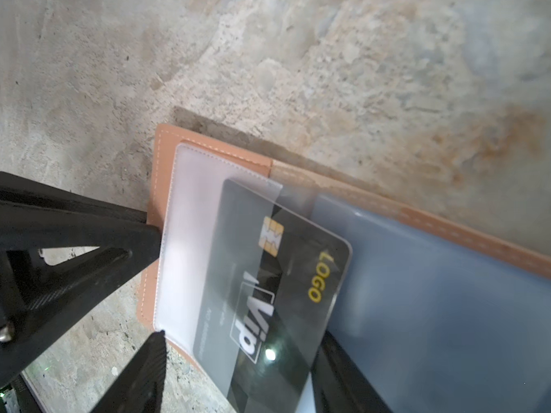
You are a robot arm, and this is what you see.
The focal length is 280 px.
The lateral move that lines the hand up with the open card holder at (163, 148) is 0.034 m to the left.
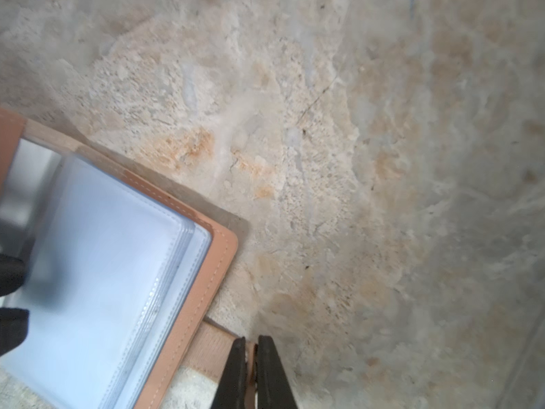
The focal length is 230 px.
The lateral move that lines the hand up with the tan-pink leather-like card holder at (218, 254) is 0.014 m to the left.
